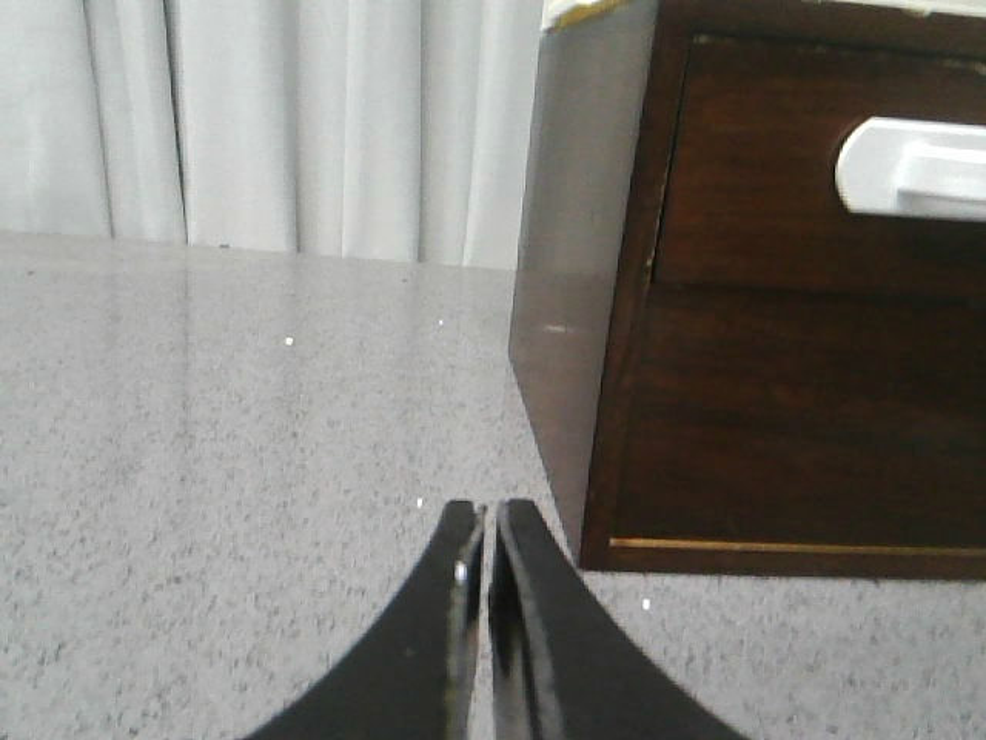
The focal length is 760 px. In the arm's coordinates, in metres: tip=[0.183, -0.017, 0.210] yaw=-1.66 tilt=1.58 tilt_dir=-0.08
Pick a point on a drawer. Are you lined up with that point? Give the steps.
Drawer: pixel (758, 216)
Where the gripper would land if it went straight down: below the picture
Offset right in the picture: about 0.090 m
Offset up in the picture: about 0.160 m
Picture right, in the arm's axes = (cos(yaw), sin(yaw)) = (cos(-1.66), sin(-1.66)) = (-0.089, -0.996)
Picture up, in the arm's axes = (-sin(yaw), cos(yaw)) = (0.996, -0.089)
Move = offset right * picture right + offset up * picture up = 0.090 * (-0.089, -0.996) + 0.160 * (0.996, -0.089) = (0.151, -0.104) m
New position = tip + move = (0.183, -0.017) + (0.151, -0.104) = (0.334, -0.121) m
Length of the move = sqrt(0.151^2 + (-0.104)^2) = 0.183 m
Lined up (within 0.02 m)? 0.183 >= 0.02, so no
